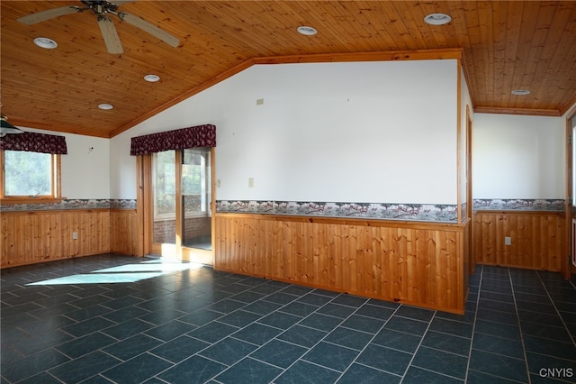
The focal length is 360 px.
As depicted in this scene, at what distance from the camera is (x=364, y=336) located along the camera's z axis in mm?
2990

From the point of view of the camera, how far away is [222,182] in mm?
5422

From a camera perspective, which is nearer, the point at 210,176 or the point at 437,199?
the point at 437,199

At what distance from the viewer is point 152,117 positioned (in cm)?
637

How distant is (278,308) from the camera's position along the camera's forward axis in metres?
3.68

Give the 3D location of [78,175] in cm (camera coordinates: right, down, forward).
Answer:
(-385, -31, 667)

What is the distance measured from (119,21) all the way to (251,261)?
3.27m

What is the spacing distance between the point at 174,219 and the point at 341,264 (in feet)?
10.8

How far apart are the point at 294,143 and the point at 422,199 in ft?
5.69

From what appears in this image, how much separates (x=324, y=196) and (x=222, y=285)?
1.70 m

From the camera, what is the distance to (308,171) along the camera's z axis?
179 inches

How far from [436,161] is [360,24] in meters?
1.55

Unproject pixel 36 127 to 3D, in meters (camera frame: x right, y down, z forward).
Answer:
(-4.17, -1.07, 6.01)

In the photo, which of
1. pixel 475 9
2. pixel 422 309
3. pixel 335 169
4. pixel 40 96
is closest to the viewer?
pixel 475 9

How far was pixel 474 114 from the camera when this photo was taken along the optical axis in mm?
5828

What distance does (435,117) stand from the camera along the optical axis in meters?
3.74

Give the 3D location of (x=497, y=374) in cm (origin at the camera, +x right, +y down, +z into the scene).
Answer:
(137, 120, 238)

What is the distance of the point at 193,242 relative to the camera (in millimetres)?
5988

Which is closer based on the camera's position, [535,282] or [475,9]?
[475,9]

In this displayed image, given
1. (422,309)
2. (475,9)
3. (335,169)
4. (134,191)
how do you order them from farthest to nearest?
(134,191) → (335,169) → (422,309) → (475,9)

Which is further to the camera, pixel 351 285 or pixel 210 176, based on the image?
pixel 210 176

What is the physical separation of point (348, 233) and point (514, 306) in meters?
1.83

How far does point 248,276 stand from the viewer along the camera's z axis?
16.5 feet
